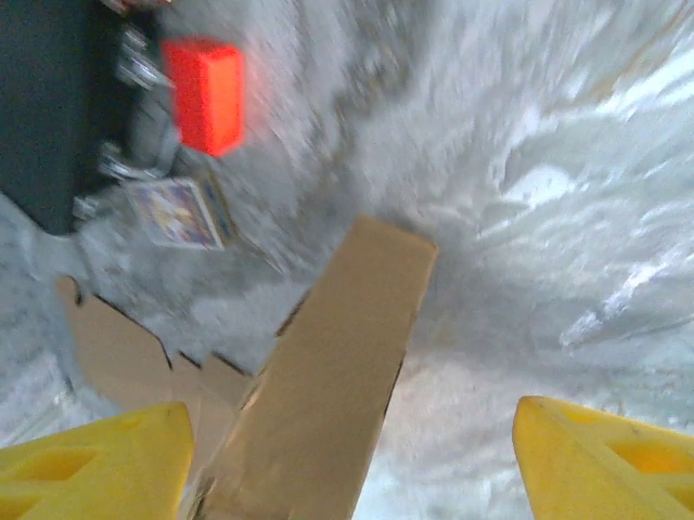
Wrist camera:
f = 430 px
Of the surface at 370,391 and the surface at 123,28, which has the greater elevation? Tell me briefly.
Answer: The surface at 370,391 is higher.
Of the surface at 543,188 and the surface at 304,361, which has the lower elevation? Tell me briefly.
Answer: It's the surface at 543,188.
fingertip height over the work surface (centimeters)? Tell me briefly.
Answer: I'd estimate 16.7cm.
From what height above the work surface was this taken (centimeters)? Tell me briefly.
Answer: The camera is at 21.4cm.
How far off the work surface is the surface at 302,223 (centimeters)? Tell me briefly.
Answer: It's 0.0cm up.
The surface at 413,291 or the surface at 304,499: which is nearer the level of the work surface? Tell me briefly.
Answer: It's the surface at 413,291.
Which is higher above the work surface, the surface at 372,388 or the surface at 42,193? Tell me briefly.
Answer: The surface at 372,388 is higher.
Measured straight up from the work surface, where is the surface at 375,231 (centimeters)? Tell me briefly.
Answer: It's 3.2cm up.
